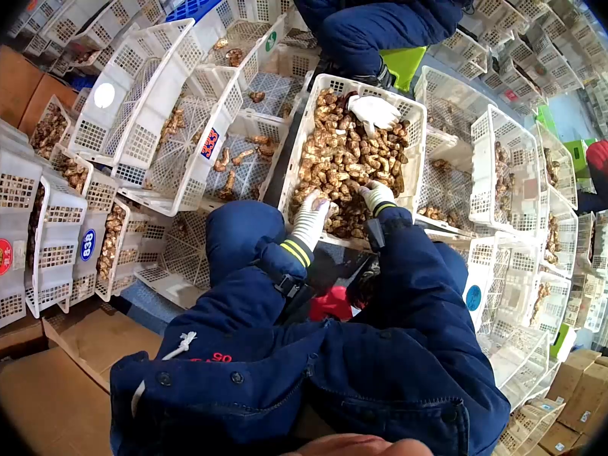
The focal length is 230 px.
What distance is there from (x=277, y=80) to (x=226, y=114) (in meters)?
0.44

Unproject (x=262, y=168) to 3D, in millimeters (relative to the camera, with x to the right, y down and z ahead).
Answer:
(-164, -237, 893)

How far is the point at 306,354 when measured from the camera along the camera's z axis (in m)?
0.21

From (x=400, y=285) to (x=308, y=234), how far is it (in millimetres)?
195

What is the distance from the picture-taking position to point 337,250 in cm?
90.4

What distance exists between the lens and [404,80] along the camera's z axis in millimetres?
869

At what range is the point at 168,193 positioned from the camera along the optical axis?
0.73 m

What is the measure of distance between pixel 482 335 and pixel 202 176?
1285mm

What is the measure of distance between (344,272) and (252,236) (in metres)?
0.54

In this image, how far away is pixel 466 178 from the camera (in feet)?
2.96

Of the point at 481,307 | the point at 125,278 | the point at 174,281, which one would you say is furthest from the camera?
the point at 174,281

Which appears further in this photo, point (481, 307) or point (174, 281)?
point (174, 281)

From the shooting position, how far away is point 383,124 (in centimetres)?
63.3

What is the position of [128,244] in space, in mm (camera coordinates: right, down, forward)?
(-615, 59, 642)

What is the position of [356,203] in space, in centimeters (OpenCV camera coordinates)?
(15.5, -7.3, 66.7)

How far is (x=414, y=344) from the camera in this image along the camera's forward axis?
21.7cm

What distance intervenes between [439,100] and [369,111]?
2.166ft

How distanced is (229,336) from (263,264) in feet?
0.55

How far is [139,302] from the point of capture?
888 mm

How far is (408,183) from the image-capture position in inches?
24.64

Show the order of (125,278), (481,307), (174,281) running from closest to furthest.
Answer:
(481,307), (125,278), (174,281)
